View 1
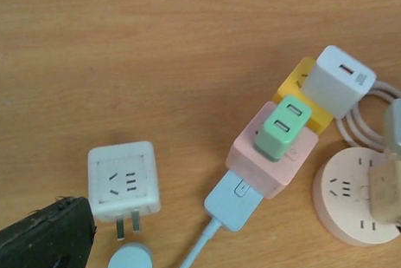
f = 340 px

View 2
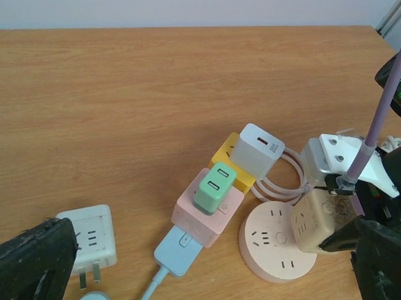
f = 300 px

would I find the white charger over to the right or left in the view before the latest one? right
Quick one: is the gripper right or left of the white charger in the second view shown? right
